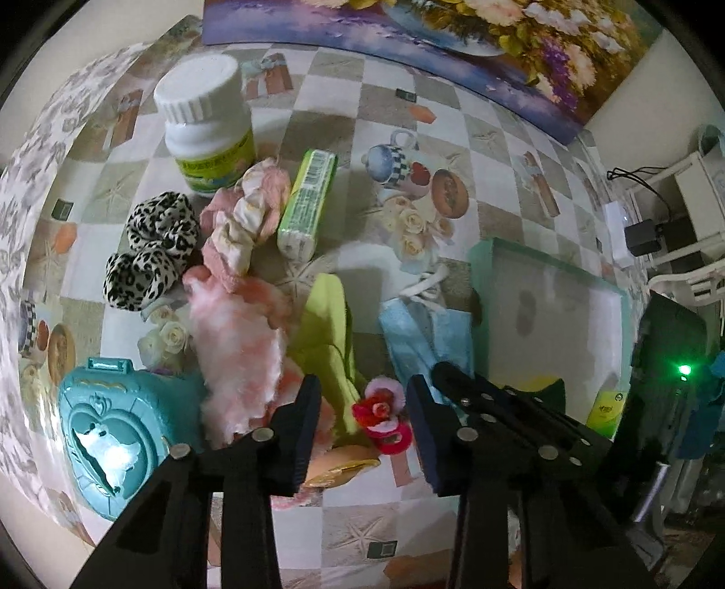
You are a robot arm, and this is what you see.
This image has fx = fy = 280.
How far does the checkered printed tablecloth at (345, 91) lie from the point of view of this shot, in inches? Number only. 8.8
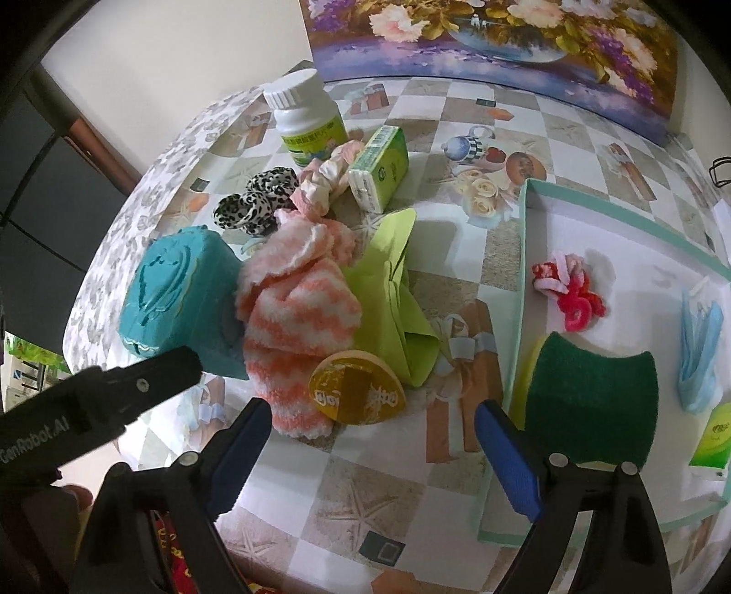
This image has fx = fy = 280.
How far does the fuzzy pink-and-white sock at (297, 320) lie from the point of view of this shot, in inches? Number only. 5.3
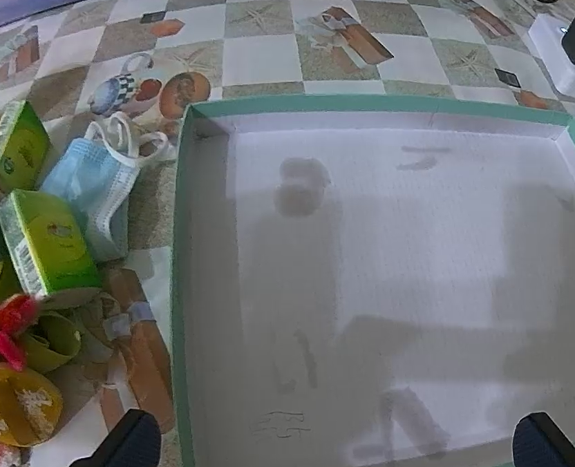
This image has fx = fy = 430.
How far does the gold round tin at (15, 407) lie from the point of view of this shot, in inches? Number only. 6.6
